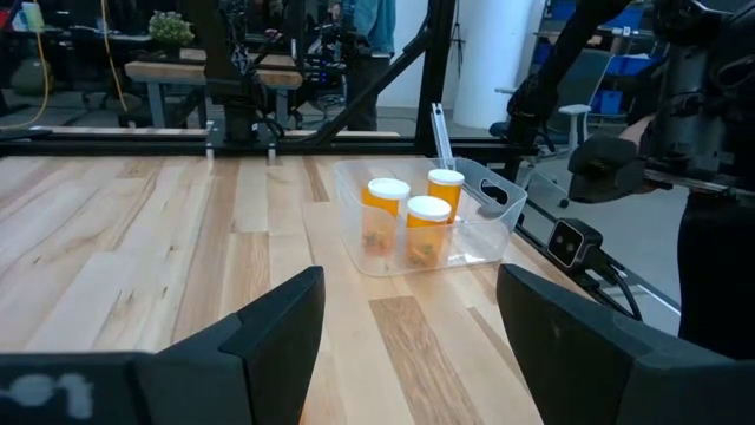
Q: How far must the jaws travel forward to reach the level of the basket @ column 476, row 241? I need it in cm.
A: 28.7 cm
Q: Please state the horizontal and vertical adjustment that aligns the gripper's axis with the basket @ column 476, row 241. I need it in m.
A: 0.093 m to the right, 0.113 m down
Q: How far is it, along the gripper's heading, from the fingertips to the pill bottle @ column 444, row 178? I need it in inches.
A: 12.7 in
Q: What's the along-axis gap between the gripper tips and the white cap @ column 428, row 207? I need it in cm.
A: 28.1 cm
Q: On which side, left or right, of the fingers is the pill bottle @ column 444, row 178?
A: right
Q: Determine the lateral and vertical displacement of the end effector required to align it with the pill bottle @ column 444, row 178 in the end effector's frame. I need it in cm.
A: 6.0 cm to the right, 5.2 cm down
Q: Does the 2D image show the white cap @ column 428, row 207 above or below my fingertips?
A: above
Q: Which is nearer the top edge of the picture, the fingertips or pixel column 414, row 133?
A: pixel column 414, row 133
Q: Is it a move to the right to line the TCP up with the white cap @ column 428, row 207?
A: yes
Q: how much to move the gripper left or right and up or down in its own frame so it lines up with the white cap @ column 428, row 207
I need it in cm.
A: 3.9 cm to the right, 7.2 cm down
